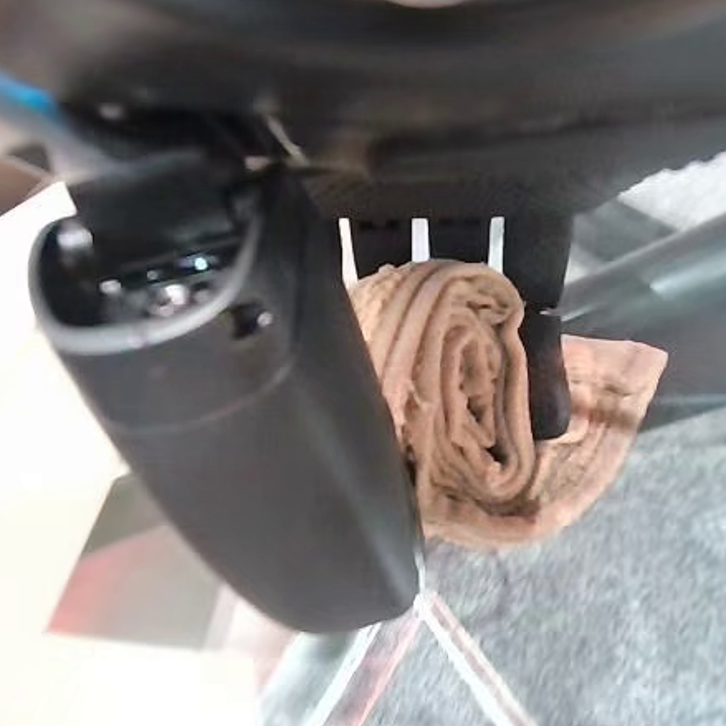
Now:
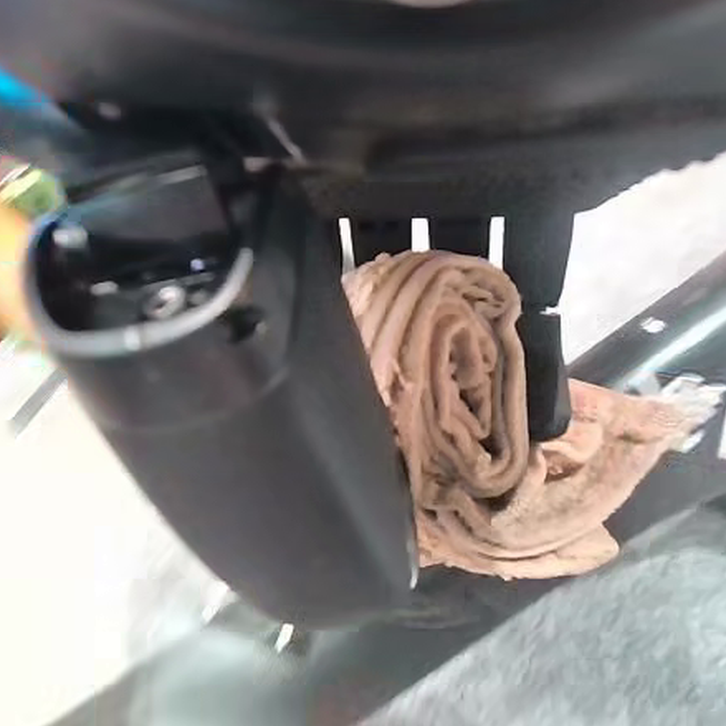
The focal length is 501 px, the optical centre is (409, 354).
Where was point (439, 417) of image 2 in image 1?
moved
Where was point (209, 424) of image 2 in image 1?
on the gripper
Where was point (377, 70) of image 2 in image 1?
on the gripper
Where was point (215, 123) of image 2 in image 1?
on the gripper
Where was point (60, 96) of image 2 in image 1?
on the gripper
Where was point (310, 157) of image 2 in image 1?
on the gripper
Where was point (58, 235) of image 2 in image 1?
on the gripper
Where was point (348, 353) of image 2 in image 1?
on the gripper
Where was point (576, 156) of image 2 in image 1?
on the gripper
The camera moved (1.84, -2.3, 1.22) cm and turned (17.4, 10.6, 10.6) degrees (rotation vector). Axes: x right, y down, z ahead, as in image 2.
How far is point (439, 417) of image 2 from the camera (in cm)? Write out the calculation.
Match in image 1: it moved, so can't triangulate
Depth ≈ 9.7 cm
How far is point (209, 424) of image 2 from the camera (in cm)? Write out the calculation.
Match in image 1: it moves with the camera, so can't triangulate
Depth ≈ 6.0 cm
